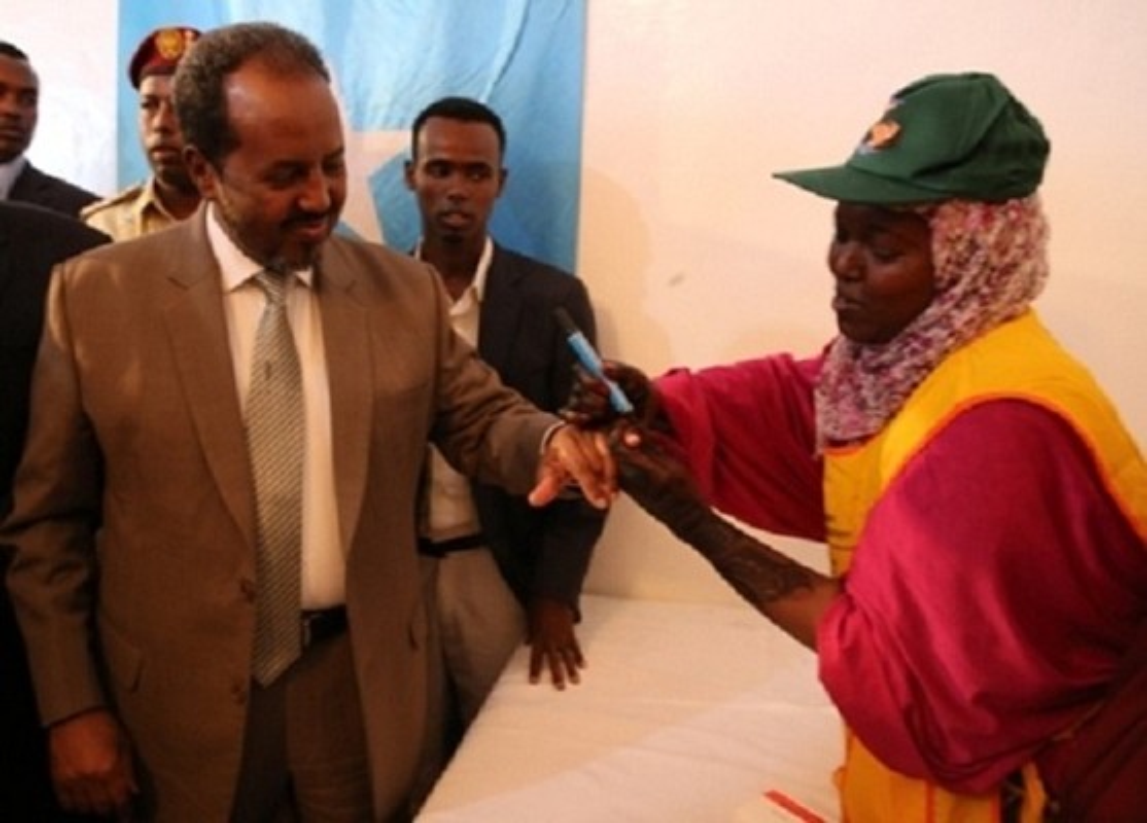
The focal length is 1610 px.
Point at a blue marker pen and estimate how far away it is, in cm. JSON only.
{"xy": [592, 361], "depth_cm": 174.7}
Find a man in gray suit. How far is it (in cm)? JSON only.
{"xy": [530, 356], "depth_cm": 232.5}
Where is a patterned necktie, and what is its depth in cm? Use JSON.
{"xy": [276, 482], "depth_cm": 173.3}
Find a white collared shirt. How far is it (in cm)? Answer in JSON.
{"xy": [316, 406], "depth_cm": 176.0}
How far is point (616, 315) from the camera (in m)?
2.552
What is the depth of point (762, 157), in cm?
243.5
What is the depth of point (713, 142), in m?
2.452
